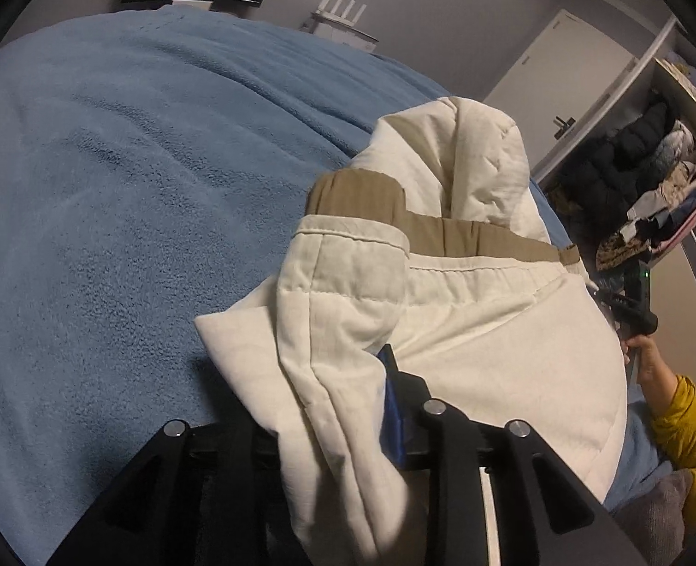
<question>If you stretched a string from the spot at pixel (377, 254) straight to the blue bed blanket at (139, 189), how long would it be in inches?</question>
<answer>about 6.2 inches</answer>
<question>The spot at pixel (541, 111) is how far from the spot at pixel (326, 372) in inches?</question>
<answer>about 101.7 inches</answer>
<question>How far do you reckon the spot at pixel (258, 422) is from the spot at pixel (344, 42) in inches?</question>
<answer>about 65.5 inches</answer>
